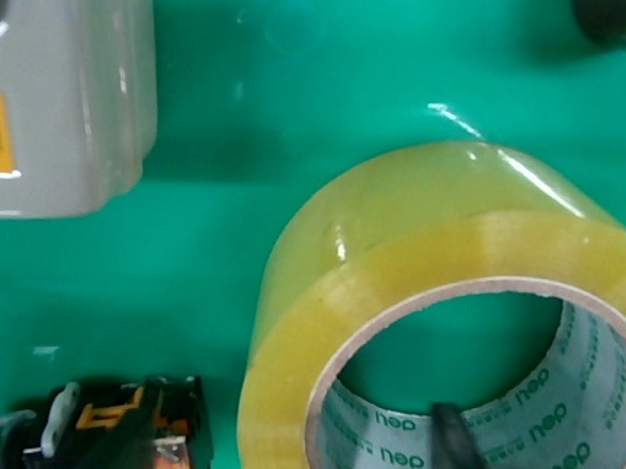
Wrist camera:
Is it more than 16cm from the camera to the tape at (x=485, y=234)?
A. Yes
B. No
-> B
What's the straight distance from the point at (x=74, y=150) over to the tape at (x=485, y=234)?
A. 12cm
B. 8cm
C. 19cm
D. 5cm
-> B
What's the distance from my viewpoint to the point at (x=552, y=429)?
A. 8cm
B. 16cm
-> B
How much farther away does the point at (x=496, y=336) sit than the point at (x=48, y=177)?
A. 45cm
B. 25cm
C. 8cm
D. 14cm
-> C
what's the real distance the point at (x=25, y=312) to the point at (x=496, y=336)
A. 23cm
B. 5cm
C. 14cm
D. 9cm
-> C
